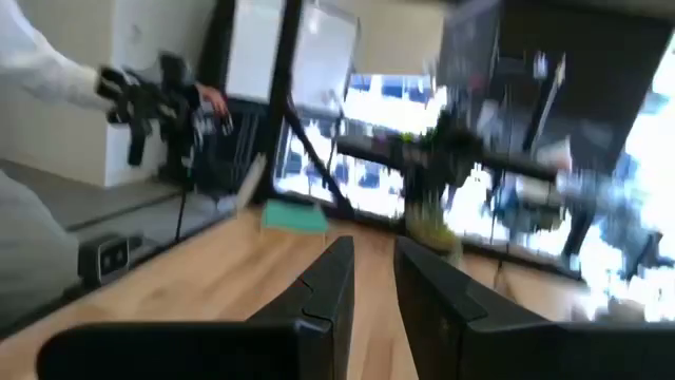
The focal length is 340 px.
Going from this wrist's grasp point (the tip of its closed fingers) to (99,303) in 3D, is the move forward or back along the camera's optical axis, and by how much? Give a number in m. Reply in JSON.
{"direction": "forward", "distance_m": 0.264}

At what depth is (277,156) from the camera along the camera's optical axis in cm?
79.5

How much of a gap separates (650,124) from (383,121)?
7.012 ft

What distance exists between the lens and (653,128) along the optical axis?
245.2 cm

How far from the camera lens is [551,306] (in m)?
0.509

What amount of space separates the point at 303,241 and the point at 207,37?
3031 millimetres

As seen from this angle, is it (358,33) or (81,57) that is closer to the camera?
(81,57)

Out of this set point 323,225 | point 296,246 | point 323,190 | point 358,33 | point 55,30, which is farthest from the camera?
point 358,33

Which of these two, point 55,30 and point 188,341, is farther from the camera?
point 55,30

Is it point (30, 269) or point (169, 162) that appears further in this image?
point (169, 162)

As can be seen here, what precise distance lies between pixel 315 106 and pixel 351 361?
3.259 m

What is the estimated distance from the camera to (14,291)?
14.08 inches

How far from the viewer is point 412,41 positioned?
11.077 ft

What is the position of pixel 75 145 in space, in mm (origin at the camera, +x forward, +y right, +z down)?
(2489, -1985, -339)

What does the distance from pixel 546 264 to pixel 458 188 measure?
37.2cm

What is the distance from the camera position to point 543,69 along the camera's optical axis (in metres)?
1.417

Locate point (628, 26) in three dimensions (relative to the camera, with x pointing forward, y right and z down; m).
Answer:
(2.306, 1.919, -1.116)

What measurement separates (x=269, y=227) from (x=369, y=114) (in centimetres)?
306.0

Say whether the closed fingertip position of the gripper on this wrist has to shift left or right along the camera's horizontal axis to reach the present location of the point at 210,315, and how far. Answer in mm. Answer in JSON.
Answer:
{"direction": "left", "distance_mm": 167}

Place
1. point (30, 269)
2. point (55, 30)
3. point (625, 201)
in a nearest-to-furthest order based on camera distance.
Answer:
point (30, 269), point (625, 201), point (55, 30)

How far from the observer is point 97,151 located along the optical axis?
98.29 inches

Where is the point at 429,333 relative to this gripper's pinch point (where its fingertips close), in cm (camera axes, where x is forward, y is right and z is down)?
(-3.4, 0.8, 1.3)

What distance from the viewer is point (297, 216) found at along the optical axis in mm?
731

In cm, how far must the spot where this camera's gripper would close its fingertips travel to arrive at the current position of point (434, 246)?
55.0

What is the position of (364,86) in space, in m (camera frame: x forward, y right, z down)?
(3.495, 0.194, -1.074)

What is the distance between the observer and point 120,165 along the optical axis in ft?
8.654

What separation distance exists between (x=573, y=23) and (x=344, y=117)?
6.626 feet
